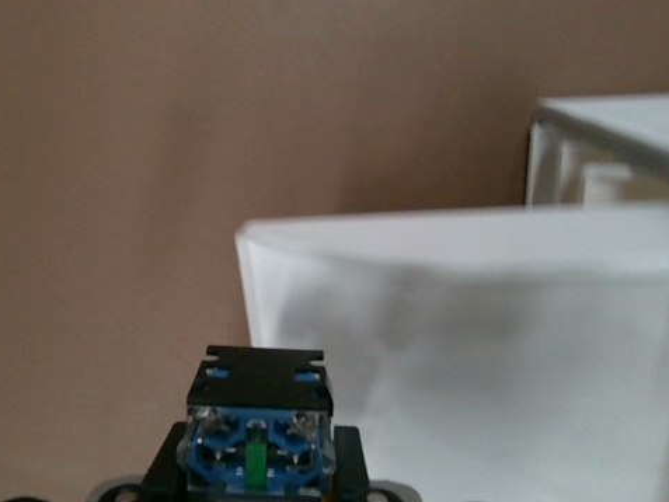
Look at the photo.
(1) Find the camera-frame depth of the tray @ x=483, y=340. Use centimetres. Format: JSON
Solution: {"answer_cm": 21.8}
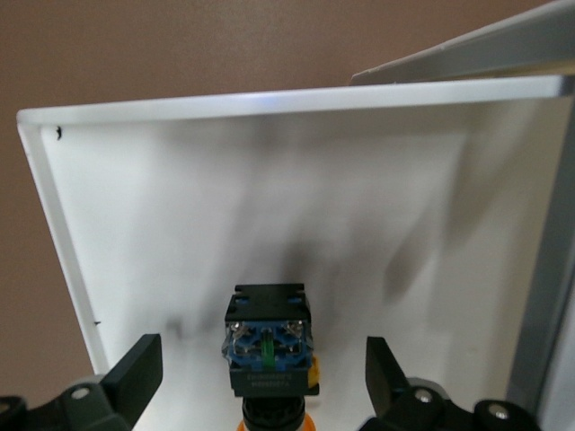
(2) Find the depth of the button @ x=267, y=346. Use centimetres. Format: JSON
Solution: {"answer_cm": 13.9}
